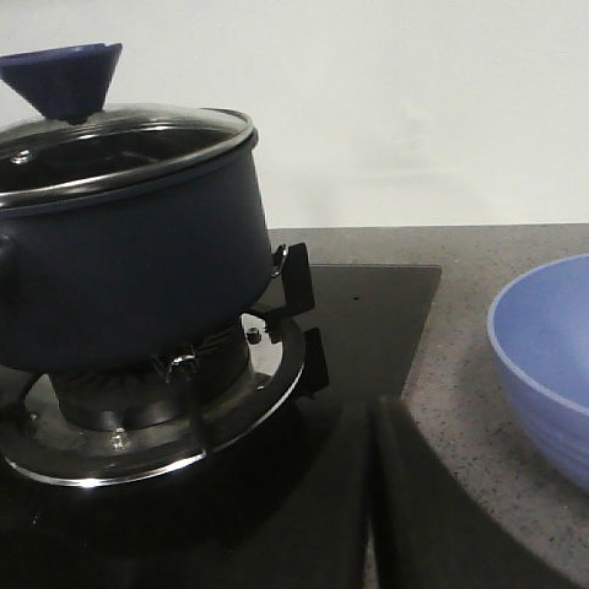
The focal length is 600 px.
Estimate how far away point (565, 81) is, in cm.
51.1
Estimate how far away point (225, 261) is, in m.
0.295
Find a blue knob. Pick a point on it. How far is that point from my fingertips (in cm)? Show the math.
Where the fingertips would meet: pixel (380, 444), depth ≈ 11.7 cm
Blue knob: pixel (65, 80), depth ≈ 28.1 cm
Forward = object depth - fingertip depth = 28.1 - 11.7 = 16.4 cm
Right of the fingertips ≈ -14.5 cm
Down from the fingertips ≈ -12.5 cm
Straight-line distance = √(forward² + right² + down²) = √(16.4² + (-14.5)² + (-12.5)²) = 25.2 cm
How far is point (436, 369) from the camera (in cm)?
36.8
